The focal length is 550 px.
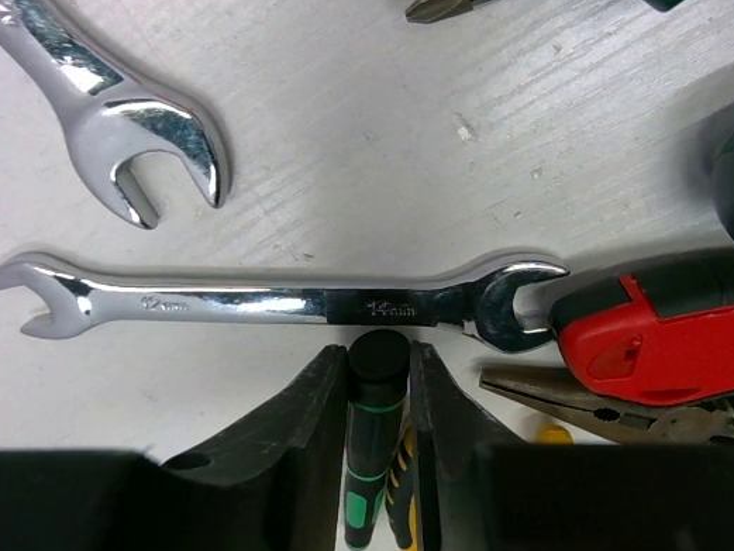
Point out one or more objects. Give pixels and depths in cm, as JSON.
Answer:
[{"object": "slim black-and-green screwdriver", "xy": [364, 458], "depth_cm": 15.4}, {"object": "silver wrench", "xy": [282, 303], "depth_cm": 14.2}]

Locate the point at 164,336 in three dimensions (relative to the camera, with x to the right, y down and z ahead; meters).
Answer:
(-0.055, 0.017, 0.152)

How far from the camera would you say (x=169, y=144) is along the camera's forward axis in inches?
4.67

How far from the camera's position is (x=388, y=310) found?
141mm

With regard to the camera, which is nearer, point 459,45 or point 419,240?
point 459,45

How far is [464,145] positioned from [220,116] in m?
0.052

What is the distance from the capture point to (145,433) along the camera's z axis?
17.5 centimetres

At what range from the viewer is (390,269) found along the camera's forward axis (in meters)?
0.137

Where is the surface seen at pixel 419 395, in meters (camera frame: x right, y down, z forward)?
(0.010, 0.022, 0.102)

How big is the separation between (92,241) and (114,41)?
0.160ft

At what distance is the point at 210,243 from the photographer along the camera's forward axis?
136mm

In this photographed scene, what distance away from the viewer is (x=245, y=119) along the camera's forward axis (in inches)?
4.69

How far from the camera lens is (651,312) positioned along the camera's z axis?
4.66 inches

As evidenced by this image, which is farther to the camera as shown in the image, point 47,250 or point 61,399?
point 61,399

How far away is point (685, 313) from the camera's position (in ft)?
0.385

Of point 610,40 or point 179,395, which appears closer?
point 610,40

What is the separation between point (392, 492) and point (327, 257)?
0.083m

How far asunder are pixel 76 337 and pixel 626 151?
148mm
